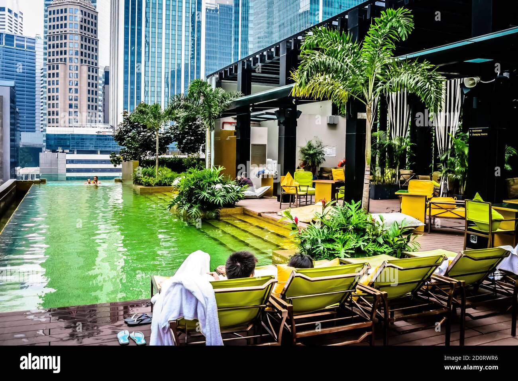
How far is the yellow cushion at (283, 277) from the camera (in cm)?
348.2
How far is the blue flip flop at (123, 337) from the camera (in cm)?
333.0
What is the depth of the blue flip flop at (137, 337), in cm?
331.8
